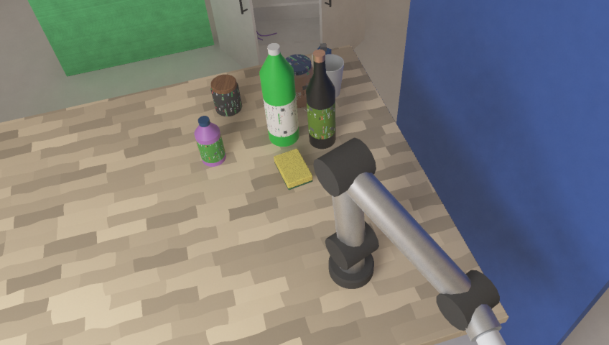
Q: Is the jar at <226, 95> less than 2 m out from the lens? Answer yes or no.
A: yes
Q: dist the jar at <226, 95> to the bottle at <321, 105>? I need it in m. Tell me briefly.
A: approx 0.32 m
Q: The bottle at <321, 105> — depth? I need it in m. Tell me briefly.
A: Somewhere near 1.34 m.
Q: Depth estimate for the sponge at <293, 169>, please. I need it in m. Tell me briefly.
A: Close to 1.39 m.
